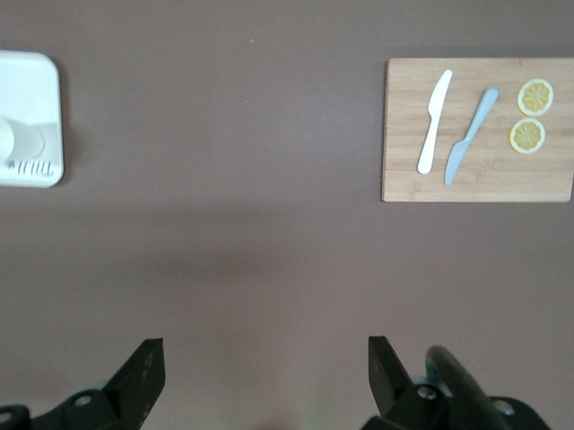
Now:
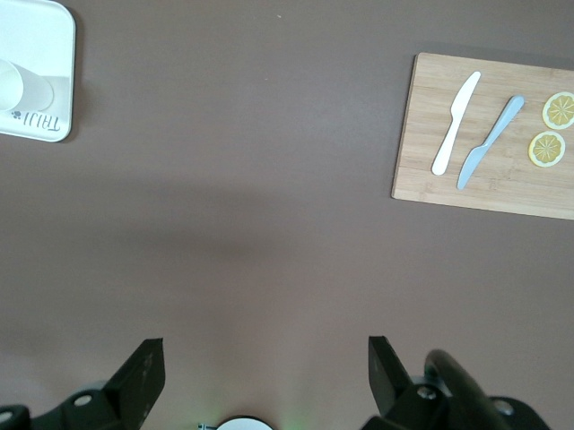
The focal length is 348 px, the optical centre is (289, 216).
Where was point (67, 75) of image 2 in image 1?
[55, 120]
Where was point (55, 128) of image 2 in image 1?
[48, 173]
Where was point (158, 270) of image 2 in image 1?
[162, 299]
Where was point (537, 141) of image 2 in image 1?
[517, 129]
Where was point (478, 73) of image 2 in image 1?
[449, 71]
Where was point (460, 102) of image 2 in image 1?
[436, 101]
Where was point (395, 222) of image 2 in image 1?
[388, 224]
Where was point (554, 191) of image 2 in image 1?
[541, 175]
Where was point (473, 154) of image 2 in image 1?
[456, 149]
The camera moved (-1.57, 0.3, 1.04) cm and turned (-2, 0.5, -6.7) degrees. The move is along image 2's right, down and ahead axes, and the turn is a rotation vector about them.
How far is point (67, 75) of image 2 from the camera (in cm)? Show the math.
Match in image 1: (55, 120)
Lens distortion: small
With the camera's turn undone = (55, 120) rotated by (2, -0.5, 6.7) degrees = (62, 79)
Disparity in x = 62 - 67 = -5 px, too small to triangulate
Depth: about 57.3 cm
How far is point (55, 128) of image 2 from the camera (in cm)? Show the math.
Match in image 1: (48, 173)
Lens distortion: small
With the camera's turn undone = (48, 173) rotated by (2, -0.5, 6.7) degrees = (49, 132)
Disparity in x = 49 - 55 = -6 px, too small to triangulate
Depth: about 58.9 cm
